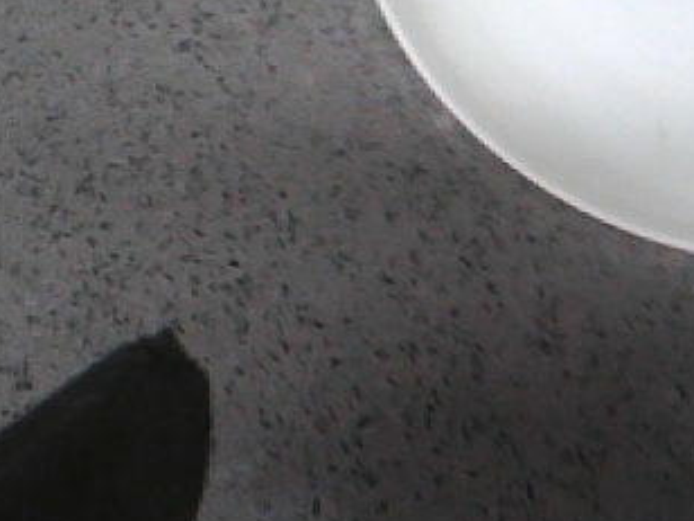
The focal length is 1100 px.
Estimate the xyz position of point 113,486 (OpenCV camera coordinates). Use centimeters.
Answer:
(-2.0, 1.9, 10.0)

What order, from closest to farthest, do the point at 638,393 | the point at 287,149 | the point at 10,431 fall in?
1. the point at 10,431
2. the point at 638,393
3. the point at 287,149

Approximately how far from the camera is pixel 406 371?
234 mm

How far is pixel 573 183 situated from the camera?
0.218 meters

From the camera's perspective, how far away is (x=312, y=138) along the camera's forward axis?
248 mm

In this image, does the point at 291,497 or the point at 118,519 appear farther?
the point at 291,497

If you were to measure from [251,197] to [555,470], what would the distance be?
8.8 cm

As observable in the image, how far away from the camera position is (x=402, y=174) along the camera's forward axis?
243 mm

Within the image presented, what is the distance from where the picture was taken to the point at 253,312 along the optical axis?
24.3 centimetres

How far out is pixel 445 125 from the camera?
0.798 ft

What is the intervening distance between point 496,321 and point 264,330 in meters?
0.050

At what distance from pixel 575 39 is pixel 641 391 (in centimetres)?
7.8

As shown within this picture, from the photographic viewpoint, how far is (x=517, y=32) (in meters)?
0.241

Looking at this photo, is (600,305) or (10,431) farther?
(600,305)

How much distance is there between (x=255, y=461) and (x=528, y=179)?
0.269 ft

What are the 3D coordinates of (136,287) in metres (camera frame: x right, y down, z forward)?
(-0.045, 0.006, 0.249)

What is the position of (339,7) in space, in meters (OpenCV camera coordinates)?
(-0.002, -0.058, 0.254)

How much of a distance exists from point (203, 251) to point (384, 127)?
0.156 ft

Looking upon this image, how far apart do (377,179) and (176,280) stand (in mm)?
48

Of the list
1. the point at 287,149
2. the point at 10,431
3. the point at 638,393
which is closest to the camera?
the point at 10,431

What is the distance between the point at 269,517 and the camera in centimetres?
23.4

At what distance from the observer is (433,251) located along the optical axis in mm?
238

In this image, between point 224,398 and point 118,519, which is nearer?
point 118,519
